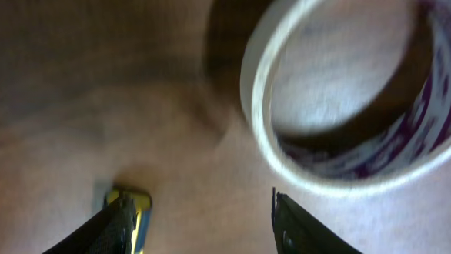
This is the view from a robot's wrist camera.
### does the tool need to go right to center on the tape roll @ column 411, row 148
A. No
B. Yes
B

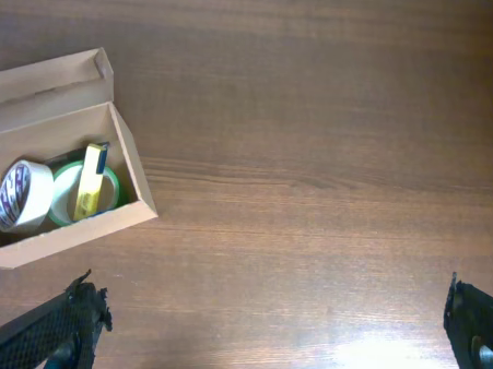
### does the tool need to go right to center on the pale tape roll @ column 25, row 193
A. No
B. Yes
A

